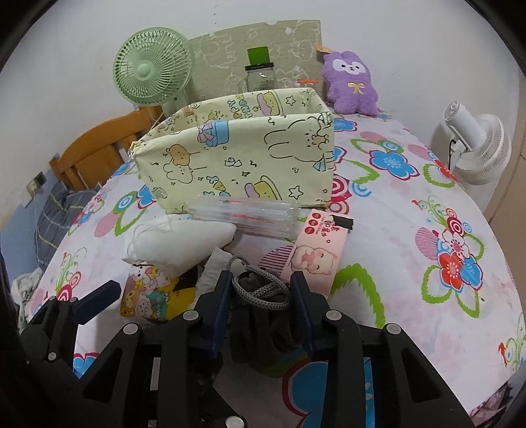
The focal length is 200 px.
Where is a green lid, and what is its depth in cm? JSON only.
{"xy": [258, 55], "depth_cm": 35.3}
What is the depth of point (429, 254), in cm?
13.8
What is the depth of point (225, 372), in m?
0.109
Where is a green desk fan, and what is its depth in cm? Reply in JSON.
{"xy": [153, 69], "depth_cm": 29.9}
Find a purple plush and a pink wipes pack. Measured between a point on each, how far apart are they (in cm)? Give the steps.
Purple plush: at (350, 84), depth: about 37.1 cm
Pink wipes pack: at (319, 247), depth: about 15.7 cm
Difference in the image plane: about 40.1 cm
Depth difference = 37.1 - 15.7 = 21.4 cm
Distance = sqrt(difference in the image plane^2 + depth difference^2) = sqrt(40.1^2 + 21.4^2) = 45.5 cm
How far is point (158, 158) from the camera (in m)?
0.168
